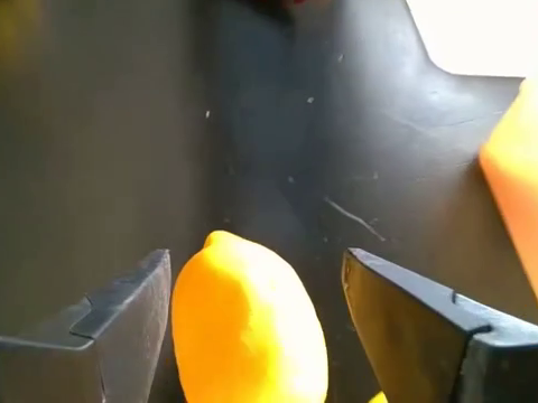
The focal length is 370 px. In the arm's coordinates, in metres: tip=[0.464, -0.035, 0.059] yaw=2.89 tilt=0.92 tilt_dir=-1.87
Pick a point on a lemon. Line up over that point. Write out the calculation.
Lemon: at (250, 326)
Going straight down, the gripper lands at: (258, 277)
Offset right in the image ≈ -0.002 m
Offset up in the image ≈ -0.016 m
Image right, in the arm's axes = (cos(yaw), sin(yaw)) = (cos(2.89), sin(2.89)) = (-0.969, 0.249)
Image up, in the arm's axes = (-sin(yaw), cos(yaw)) = (-0.249, -0.969)
Move = offset right · image right + offset up · image up = -0.002 · (-0.969, 0.249) + (-0.016) · (-0.249, -0.969) = (0.006, 0.015) m
New position = tip + move = (0.464, -0.035) + (0.006, 0.015) = (0.470, -0.020) m
Length of the move = √(0.006² + 0.015²) = 0.016 m
Lined up before the move (within 0.02 m)? 0.016 < 0.02, so yes
